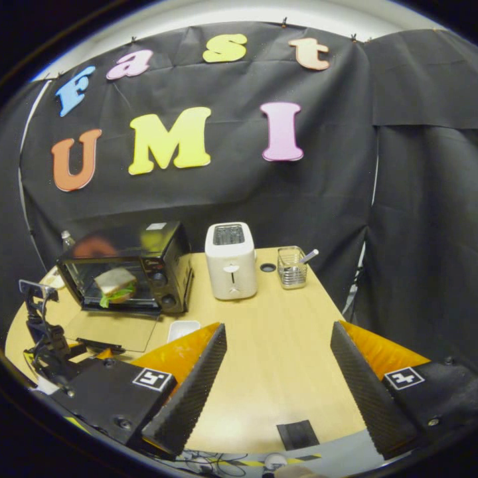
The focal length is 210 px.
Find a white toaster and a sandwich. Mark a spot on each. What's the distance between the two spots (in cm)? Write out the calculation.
White toaster: at (231, 253), depth ~ 50.6 cm
Sandwich: at (116, 283), depth ~ 42.2 cm
Difference in the image plane ~ 30.1 cm
Depth difference = 50.6 - 42.2 = 8.4 cm
Total distance = sqrt(difference in the image plane**2 + depth difference**2) = sqrt(30.1**2 + 8.4**2) = 31.3 cm
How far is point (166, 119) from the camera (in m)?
0.636
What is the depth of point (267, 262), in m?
0.755
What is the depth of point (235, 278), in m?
0.537
